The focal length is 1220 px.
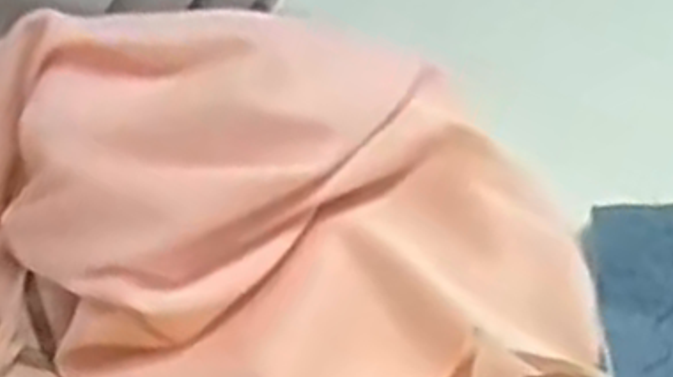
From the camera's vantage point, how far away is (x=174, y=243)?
0.384 metres

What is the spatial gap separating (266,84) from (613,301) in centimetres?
14.0

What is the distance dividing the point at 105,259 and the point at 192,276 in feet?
0.095

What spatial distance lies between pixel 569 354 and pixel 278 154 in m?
0.113

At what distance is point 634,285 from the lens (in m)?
0.418

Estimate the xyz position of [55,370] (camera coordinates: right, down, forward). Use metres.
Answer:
(-0.093, 0.060, 0.404)

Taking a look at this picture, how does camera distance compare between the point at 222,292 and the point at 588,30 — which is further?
the point at 588,30

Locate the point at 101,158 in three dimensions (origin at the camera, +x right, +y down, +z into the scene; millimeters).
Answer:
(-72, -9, 378)

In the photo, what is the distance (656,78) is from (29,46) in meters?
0.493

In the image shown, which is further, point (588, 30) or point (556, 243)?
point (588, 30)

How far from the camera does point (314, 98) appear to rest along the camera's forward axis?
419 mm

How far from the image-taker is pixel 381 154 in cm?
42.4

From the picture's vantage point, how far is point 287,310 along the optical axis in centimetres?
39.9

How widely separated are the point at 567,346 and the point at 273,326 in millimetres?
95

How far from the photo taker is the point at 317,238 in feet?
1.371

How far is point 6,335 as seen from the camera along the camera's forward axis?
0.401m

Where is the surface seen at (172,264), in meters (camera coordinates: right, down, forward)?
(-0.052, 0.024, 0.387)

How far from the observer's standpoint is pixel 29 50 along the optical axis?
410mm

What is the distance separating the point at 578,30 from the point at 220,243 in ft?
1.490

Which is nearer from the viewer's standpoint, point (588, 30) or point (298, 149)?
point (298, 149)

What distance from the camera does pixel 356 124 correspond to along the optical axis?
0.424 meters
